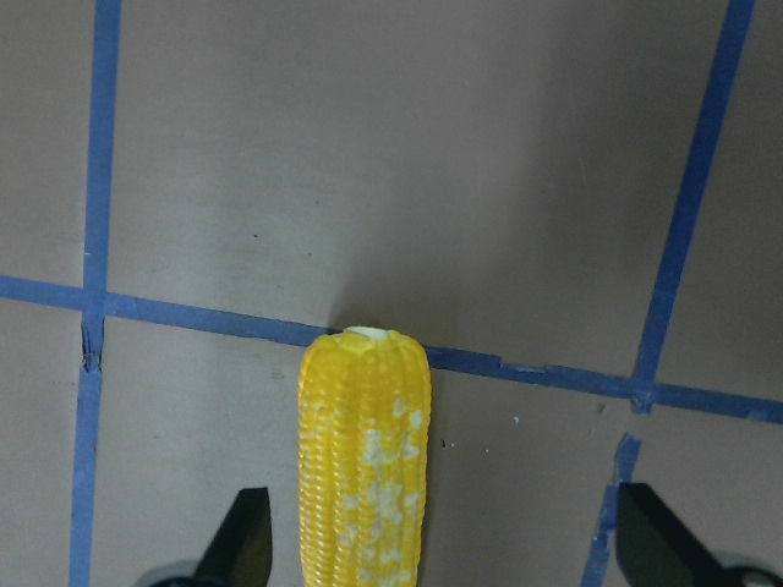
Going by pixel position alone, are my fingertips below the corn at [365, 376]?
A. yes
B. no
A. yes

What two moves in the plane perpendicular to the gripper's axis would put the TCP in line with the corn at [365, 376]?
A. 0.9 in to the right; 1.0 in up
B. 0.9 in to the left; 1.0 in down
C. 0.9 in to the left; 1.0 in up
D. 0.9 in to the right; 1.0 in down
C. 0.9 in to the left; 1.0 in up

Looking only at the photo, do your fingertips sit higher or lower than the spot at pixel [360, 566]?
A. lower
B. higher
B. higher

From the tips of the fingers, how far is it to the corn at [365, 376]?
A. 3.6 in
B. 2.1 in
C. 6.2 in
B. 2.1 in

